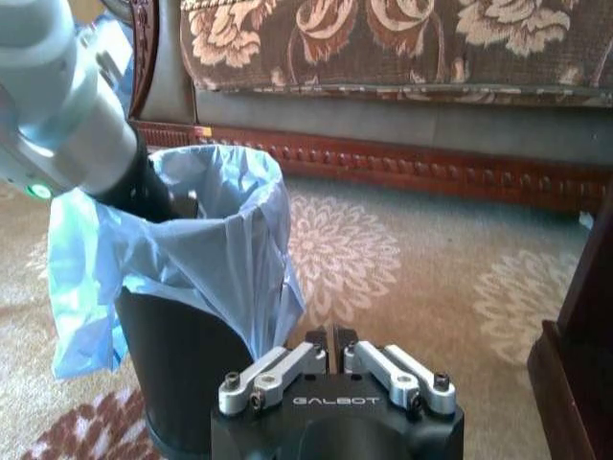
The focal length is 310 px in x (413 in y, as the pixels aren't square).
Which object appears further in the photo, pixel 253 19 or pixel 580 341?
pixel 253 19

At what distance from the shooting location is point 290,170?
90.3 cm

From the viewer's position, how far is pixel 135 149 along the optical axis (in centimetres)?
29.2

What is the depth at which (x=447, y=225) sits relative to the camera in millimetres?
835

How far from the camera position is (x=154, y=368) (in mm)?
363

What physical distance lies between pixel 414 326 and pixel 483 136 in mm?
395

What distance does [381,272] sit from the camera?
702 mm

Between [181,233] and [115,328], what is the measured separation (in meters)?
0.177

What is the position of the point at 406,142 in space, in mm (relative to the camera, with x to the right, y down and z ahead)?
(245, -175, 784)

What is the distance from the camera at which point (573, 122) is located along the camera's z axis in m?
0.659

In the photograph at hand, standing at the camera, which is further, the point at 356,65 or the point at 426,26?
the point at 356,65

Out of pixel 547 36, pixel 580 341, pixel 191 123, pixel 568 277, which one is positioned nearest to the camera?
pixel 580 341

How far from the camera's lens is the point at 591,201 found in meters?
0.696

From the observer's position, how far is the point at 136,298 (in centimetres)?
32.4

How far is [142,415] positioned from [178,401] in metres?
0.138

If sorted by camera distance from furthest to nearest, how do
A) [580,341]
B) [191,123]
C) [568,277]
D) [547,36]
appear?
[191,123] > [568,277] > [547,36] > [580,341]

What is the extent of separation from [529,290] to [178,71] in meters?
0.973

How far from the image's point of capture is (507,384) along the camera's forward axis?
490 millimetres

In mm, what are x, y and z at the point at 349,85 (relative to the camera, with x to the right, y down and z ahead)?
(88, -248, 691)

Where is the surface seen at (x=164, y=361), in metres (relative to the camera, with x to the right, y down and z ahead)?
(-0.167, 0.110, 0.355)

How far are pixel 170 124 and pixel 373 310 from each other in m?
0.757

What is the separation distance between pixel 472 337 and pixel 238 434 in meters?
0.560

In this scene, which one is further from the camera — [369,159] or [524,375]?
[369,159]
